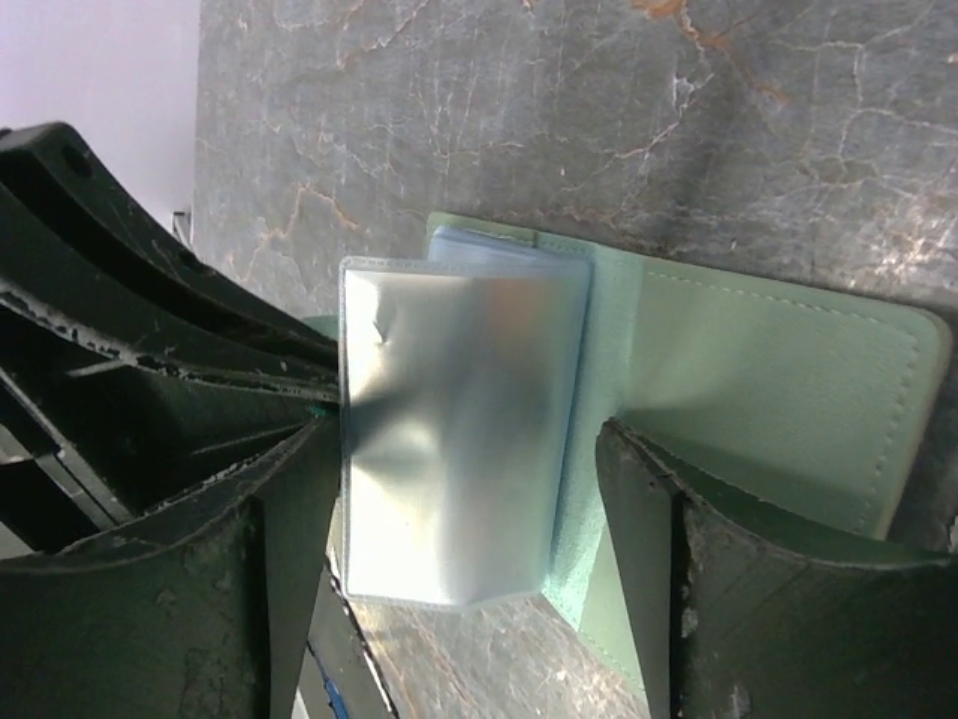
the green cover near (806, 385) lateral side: Right
